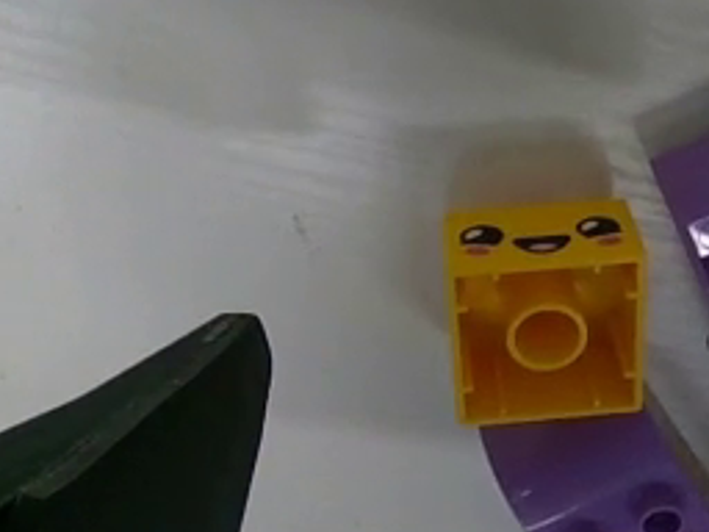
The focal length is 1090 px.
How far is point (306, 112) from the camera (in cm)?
17.6
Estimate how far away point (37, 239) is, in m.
0.182
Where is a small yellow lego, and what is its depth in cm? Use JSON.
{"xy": [541, 275], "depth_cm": 17.5}
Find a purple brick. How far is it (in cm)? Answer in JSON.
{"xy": [610, 491], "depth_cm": 19.7}
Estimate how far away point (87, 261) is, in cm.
18.5
